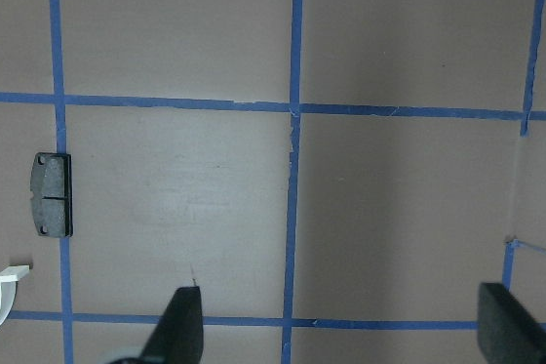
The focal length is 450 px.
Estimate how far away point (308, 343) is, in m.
0.507
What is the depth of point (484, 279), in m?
0.502
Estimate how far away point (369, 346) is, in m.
0.510
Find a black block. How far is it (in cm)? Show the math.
Pixel: (52, 195)
Edges: (50, 152), (52, 237)
Span in pixels = √((52 − 50)² + (237 − 152)²) = 85 px
Actual span ≈ 9.1 cm
Depth = focal length × actual span / span in pixels = 450 × 9.1 / 85 = 48.2 cm
